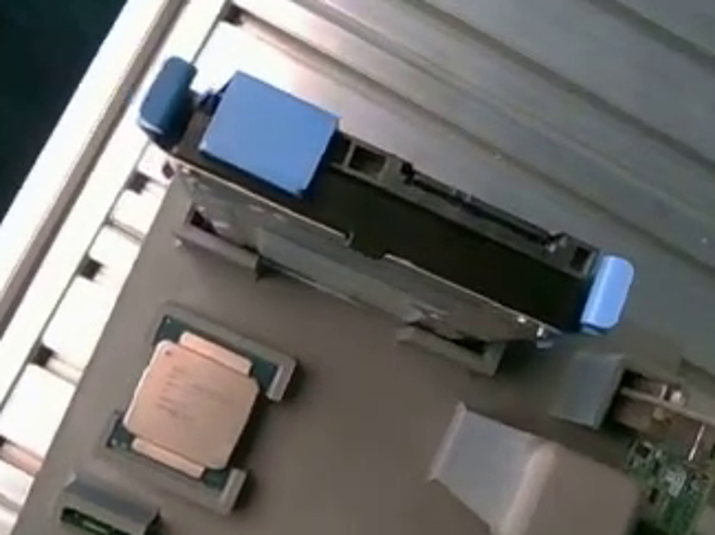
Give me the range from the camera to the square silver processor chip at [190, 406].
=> approximately 0.328 metres
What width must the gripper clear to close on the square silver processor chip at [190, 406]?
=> approximately 0.042 metres
